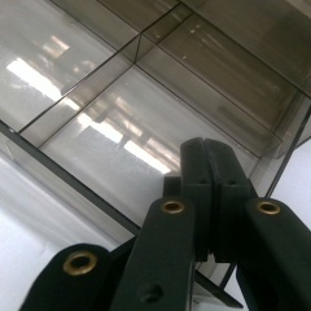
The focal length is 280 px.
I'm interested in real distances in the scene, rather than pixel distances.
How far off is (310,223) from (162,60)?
0.105 m

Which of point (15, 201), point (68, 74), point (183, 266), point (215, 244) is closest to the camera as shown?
point (183, 266)

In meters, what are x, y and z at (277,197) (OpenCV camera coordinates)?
(0.054, 0.019, 0.120)

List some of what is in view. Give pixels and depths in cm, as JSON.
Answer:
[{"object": "tinted walls", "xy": [101, 98], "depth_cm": 12.4}]

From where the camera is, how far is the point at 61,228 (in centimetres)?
9.8

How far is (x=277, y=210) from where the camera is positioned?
6.5 centimetres

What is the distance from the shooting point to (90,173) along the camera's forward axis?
10.8 centimetres

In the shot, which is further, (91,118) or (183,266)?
(91,118)

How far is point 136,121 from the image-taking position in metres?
0.123

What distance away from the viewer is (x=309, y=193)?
0.130m

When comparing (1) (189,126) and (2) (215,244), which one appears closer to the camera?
(2) (215,244)

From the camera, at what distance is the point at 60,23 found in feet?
0.444

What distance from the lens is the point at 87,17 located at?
0.139 metres

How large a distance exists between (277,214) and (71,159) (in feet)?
0.249

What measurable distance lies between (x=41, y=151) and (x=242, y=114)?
9.3cm

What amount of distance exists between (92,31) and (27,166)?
74 mm

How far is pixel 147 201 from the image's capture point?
0.109 m

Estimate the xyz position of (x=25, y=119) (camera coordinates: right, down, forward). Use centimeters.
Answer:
(-4.9, -1.3, 11.1)
